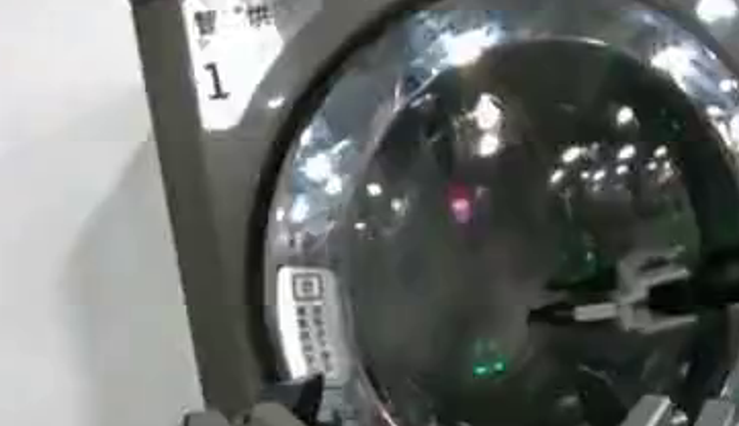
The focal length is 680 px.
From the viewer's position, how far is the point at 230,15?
0.597 m

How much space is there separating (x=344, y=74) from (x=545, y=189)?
225 mm

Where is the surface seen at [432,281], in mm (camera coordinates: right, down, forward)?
(61, 65, 632)

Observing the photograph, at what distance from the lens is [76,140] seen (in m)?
1.204

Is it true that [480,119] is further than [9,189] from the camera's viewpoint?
No

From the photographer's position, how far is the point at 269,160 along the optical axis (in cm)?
60.3

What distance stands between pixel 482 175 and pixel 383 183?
0.100 meters

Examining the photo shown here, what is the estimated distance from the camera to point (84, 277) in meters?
1.182

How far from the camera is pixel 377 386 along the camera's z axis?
1.938 ft

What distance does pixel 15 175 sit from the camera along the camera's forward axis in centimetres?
117.2

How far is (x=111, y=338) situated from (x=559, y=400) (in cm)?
83.5

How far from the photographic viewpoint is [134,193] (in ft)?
4.001

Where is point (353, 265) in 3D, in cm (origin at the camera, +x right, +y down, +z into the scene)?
(-1.3, 4.7, 60.6)

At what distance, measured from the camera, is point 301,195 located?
0.601 m

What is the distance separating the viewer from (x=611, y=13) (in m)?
0.668

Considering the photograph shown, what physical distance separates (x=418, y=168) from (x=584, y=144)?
177 mm

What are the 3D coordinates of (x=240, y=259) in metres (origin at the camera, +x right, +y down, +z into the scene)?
(-0.110, 0.040, 0.596)

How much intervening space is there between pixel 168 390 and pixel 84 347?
0.156 metres

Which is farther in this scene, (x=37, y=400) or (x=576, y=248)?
(x=37, y=400)

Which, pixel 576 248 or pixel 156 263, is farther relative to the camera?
pixel 156 263

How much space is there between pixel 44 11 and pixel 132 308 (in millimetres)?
531
